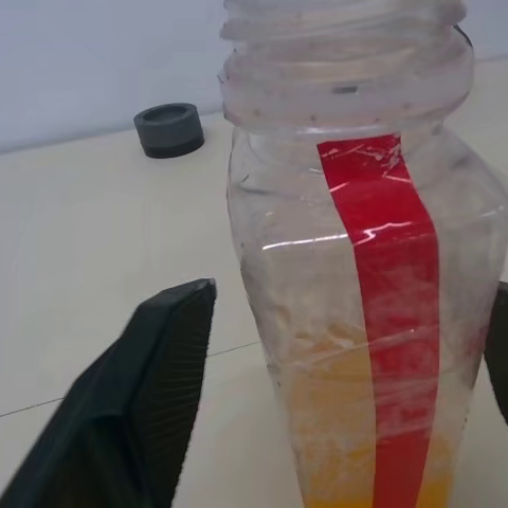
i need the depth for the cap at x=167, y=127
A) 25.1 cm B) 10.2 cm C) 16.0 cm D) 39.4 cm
D) 39.4 cm
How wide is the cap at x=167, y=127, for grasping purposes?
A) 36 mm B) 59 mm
B) 59 mm
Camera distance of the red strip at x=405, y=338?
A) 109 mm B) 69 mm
B) 69 mm
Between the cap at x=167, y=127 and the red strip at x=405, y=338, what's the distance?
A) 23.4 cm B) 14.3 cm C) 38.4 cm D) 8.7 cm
C) 38.4 cm
